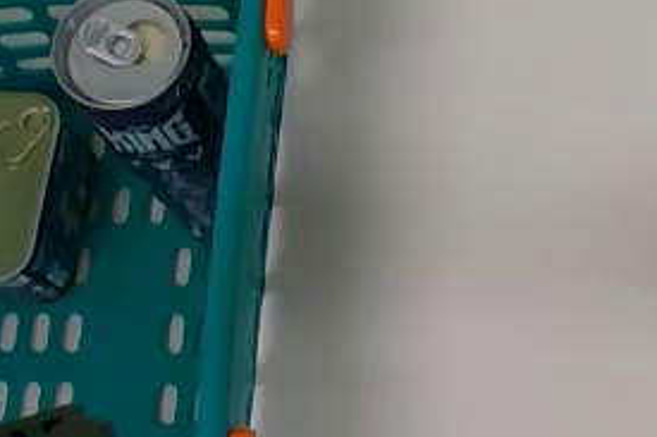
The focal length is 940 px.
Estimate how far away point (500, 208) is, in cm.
34.5
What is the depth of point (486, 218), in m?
0.345
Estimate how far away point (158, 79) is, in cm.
35.0
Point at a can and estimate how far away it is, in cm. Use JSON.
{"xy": [130, 53], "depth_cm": 35.3}
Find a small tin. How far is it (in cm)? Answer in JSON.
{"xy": [17, 185], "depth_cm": 45.6}
